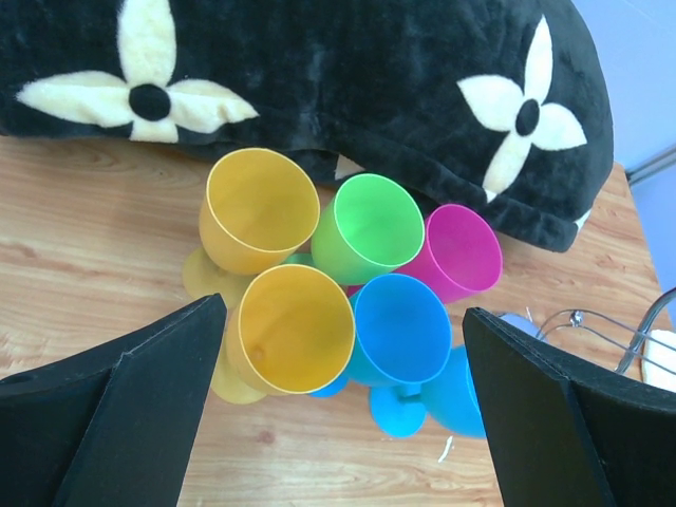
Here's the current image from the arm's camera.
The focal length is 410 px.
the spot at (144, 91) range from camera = 31.9 centimeters
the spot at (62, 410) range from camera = 6.5 centimeters
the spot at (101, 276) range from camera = 38.0 centimeters
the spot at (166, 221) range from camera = 42.6 centimeters
